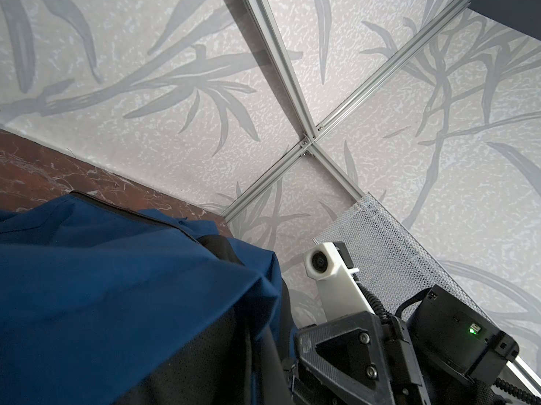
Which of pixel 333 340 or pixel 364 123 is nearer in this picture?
pixel 333 340

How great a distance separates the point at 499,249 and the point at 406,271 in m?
0.202

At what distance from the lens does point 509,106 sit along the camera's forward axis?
0.658m

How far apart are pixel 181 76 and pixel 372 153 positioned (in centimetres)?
56.9

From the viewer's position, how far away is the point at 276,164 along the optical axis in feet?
2.719

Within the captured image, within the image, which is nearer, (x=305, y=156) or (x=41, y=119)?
(x=41, y=119)

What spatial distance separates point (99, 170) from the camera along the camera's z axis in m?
0.416

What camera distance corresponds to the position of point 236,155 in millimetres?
691

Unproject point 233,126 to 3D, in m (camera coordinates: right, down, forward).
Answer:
(-0.095, -0.177, 0.605)

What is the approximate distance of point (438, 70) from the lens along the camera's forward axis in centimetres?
73.8

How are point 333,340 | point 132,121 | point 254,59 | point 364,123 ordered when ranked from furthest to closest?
1. point 364,123
2. point 254,59
3. point 132,121
4. point 333,340

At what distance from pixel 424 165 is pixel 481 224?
0.180 metres

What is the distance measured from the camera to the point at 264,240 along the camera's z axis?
31.96 inches

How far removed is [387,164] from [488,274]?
33.0 centimetres

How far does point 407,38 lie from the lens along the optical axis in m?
0.747

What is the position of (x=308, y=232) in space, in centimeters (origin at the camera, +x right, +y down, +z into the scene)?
(11.3, 8.6, 76.8)

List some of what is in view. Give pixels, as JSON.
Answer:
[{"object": "jacket", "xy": [75, 300]}]

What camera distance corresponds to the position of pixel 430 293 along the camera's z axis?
0.849 feet
